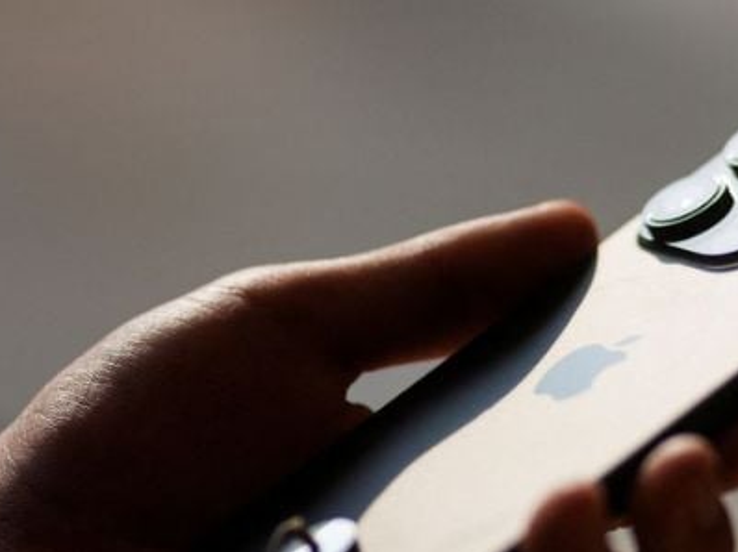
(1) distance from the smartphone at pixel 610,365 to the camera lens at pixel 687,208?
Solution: 44 mm
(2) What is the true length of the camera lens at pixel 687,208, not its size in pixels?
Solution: 16 mm
